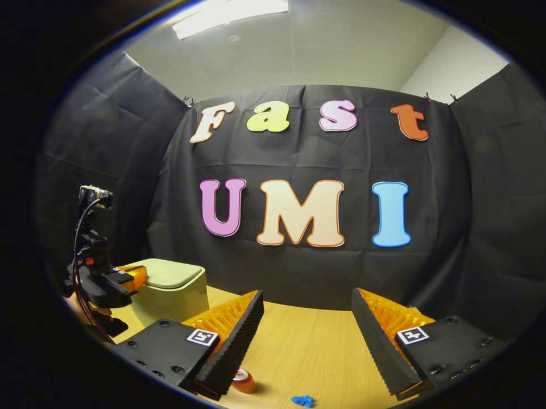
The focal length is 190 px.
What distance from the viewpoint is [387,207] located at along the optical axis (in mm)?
643

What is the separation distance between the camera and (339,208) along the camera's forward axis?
713 millimetres

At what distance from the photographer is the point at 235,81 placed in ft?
6.562

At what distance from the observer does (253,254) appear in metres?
0.807

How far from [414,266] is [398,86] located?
2.566 meters

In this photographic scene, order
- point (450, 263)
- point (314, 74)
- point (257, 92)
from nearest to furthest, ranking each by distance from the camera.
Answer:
point (450, 263)
point (257, 92)
point (314, 74)

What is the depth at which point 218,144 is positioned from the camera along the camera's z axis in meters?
0.958

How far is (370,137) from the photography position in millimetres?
723

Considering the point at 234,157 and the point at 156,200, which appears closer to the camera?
the point at 234,157

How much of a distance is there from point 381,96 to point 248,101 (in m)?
0.809

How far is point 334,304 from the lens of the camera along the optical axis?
2.154 feet

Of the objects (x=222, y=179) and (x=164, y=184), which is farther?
(x=164, y=184)

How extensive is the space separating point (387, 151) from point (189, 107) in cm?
140.6

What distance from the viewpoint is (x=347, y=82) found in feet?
5.859

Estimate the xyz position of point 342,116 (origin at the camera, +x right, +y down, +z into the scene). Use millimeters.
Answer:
(334, -531, 794)

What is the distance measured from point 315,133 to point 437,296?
1.124 metres

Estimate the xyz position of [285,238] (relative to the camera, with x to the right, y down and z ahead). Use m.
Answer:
(0.050, 0.166, 0.771)

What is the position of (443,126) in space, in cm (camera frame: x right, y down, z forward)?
(92.1, -53.4, 58.8)

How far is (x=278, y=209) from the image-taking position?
79.6 cm

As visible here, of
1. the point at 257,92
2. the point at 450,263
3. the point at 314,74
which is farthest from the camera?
the point at 314,74

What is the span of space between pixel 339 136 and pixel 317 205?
406 mm

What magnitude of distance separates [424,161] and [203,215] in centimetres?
115.1

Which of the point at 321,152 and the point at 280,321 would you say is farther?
the point at 321,152
